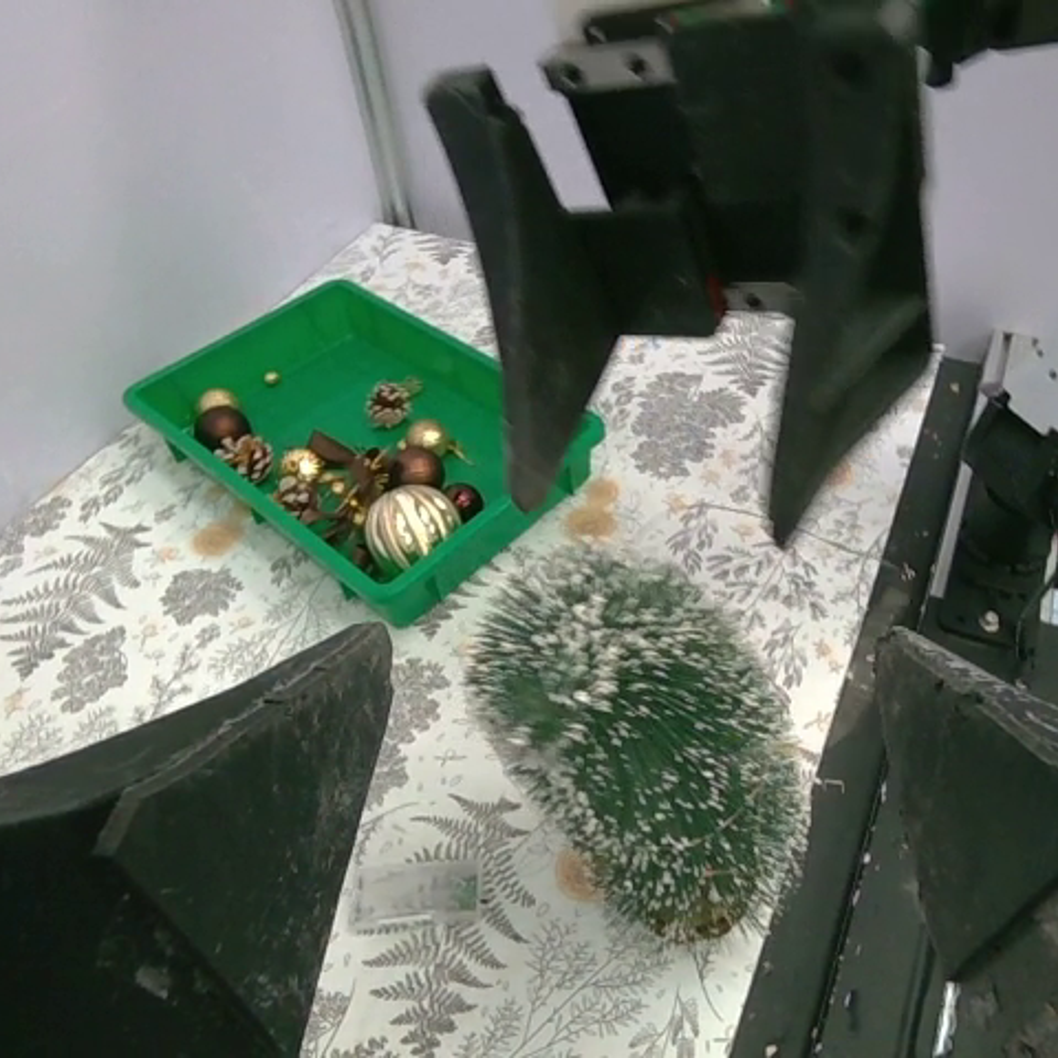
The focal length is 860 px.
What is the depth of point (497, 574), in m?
0.694
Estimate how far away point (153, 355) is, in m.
0.826
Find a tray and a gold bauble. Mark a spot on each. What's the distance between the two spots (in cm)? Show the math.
Tray: at (338, 340), depth ≈ 89.9 cm
Gold bauble: at (411, 519), depth ≈ 63.7 cm
Difference across the image ≈ 24.2 cm
Depth difference = 89.9 - 63.7 = 26.2 cm
Distance = √(difference across the image² + depth difference²) = √(24.2² + 26.2²) = 35.7 cm
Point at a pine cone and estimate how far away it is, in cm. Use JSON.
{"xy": [245, 452], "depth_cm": 73.8}
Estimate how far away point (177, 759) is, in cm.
8.6
